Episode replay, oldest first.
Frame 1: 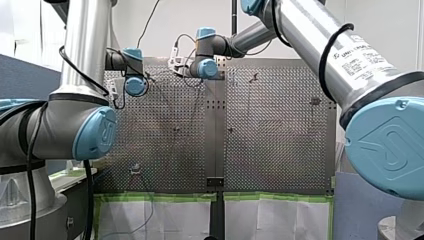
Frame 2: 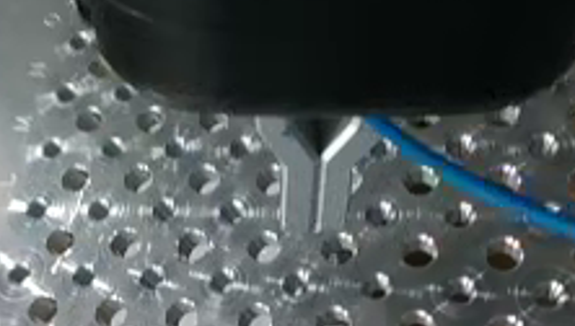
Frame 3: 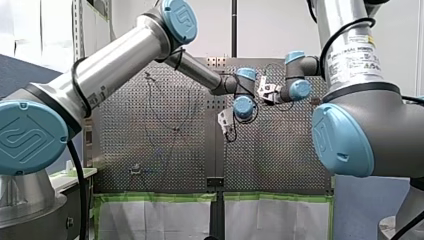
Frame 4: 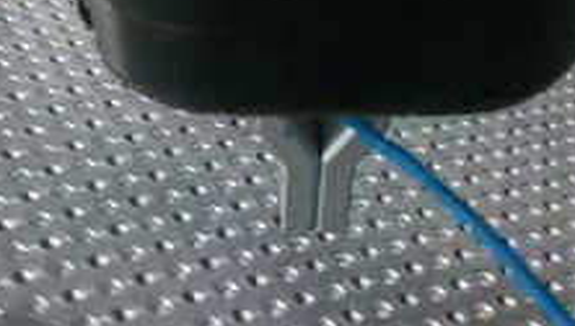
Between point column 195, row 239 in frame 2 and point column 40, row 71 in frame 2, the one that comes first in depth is point column 195, row 239 in frame 2.
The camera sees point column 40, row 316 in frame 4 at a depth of 27.7 centimetres.
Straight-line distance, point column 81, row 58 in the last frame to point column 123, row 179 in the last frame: 9.8 centimetres.
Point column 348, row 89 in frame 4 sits 9.2 centimetres from the camera.
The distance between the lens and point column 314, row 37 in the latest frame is 8.6 centimetres.
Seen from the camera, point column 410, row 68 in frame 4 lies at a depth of 9.0 centimetres.
